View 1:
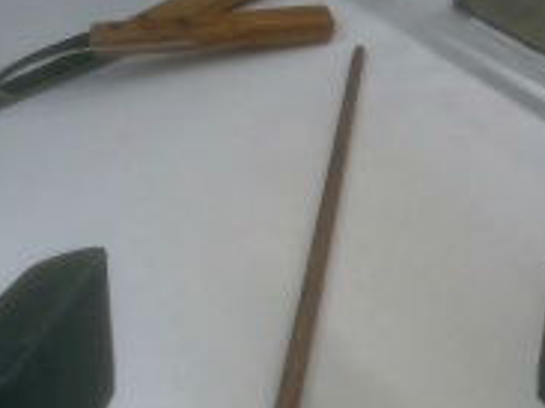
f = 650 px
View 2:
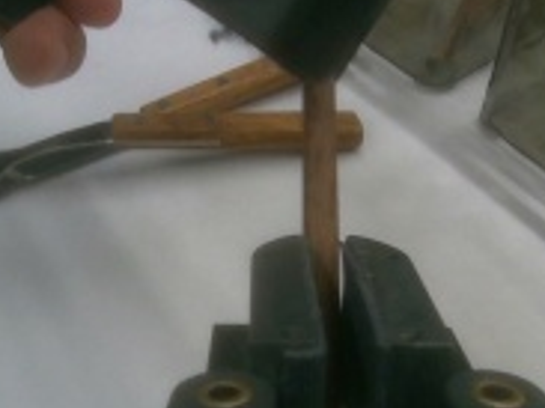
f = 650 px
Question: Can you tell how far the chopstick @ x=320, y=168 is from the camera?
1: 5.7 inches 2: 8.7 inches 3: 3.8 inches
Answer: 3

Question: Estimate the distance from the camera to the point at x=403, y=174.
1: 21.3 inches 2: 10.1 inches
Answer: 2

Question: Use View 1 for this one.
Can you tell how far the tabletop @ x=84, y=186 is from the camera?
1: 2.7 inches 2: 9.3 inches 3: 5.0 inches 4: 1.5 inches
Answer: 2

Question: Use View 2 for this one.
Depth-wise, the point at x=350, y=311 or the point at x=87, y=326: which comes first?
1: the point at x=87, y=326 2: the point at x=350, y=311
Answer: 2

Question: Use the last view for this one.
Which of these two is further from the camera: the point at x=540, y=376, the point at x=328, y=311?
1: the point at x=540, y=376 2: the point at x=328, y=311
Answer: 1

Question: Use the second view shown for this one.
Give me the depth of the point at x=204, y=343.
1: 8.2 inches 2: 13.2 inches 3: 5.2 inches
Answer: 1

